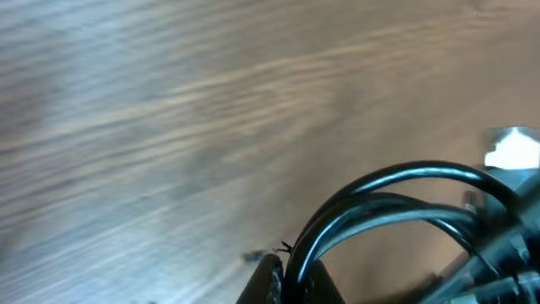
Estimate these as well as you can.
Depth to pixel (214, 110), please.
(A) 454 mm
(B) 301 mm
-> (B)
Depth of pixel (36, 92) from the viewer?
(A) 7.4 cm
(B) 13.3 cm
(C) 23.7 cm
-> (C)
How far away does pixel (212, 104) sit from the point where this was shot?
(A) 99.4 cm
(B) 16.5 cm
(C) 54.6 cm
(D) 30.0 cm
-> (D)
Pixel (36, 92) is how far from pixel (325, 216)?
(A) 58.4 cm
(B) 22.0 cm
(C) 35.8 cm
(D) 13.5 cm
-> (B)
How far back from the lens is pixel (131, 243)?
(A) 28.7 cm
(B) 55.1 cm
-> (A)
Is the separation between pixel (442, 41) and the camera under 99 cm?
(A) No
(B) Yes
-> (B)
